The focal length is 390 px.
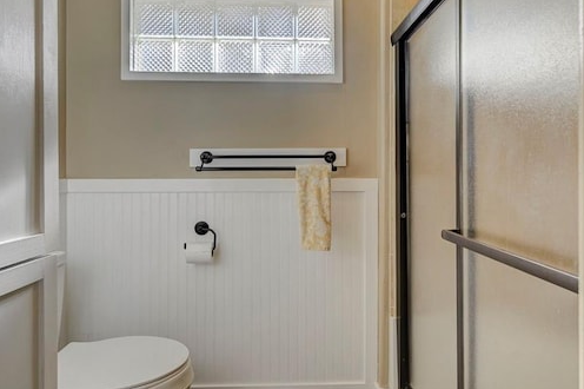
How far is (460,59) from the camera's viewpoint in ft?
3.87

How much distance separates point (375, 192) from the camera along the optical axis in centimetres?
184

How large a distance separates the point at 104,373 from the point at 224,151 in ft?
3.24

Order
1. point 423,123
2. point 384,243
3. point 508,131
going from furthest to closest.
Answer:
point 384,243
point 423,123
point 508,131

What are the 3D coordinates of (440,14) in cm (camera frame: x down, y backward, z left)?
(-61, -133, -50)

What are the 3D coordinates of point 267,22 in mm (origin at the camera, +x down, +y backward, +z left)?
(-808, -1840, 115)

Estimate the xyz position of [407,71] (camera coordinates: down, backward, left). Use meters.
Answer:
(-0.53, -1.69, -0.49)

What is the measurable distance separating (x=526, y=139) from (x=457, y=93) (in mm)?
359

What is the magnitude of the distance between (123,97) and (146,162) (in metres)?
0.31

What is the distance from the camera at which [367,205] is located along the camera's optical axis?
1.84 meters

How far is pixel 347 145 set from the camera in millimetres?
1843

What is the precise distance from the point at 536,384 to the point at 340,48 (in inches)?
58.2

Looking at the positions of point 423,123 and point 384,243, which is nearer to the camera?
point 423,123

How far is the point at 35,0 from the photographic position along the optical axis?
66cm

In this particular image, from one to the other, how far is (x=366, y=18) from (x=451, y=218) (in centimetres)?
107

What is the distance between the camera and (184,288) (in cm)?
181

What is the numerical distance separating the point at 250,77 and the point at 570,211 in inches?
54.9

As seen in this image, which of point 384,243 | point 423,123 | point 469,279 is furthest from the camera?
point 384,243

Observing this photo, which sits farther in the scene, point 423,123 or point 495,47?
point 423,123

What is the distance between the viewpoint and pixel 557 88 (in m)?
0.79

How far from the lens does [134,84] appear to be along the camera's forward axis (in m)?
1.78

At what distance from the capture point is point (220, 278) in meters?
1.82

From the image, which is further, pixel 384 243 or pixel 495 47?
pixel 384 243
